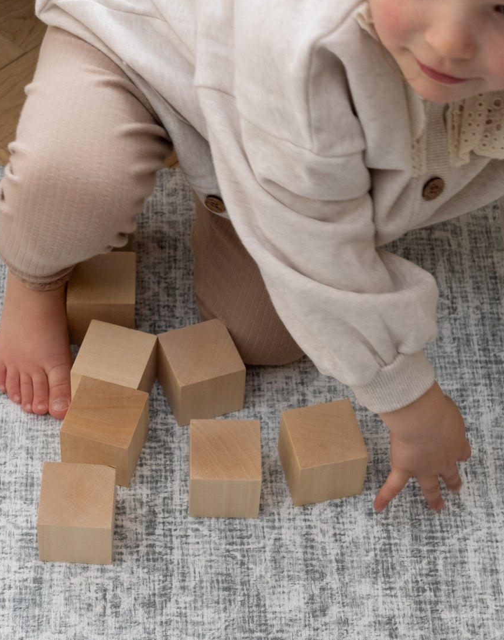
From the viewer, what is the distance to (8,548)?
3.27 feet

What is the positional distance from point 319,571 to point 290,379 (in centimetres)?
19

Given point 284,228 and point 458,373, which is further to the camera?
point 458,373

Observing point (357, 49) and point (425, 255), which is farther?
point (425, 255)

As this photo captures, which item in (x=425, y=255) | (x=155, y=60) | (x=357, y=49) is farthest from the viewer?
(x=425, y=255)

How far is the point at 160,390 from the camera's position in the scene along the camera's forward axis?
110cm

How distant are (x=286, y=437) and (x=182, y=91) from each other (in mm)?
299

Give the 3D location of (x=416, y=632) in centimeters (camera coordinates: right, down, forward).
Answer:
(13, 25, 98)

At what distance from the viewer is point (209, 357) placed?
1.06m

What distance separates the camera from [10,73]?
52.4 inches

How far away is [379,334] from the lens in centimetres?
88

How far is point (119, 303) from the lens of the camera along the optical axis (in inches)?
43.1

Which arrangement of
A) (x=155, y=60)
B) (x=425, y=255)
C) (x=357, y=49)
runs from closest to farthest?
(x=357, y=49)
(x=155, y=60)
(x=425, y=255)

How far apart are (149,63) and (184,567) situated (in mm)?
411

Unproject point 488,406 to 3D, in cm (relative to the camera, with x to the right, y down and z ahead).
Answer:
(22, 8, 111)

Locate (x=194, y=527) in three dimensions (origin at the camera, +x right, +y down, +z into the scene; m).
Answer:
(-0.05, 0.17, 1.02)

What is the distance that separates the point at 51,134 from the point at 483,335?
448 mm

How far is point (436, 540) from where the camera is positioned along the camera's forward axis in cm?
103

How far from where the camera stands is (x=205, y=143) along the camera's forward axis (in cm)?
101

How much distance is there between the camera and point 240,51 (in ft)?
2.64

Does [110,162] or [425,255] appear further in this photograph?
[425,255]

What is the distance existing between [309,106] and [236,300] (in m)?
0.35

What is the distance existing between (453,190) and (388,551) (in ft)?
1.05
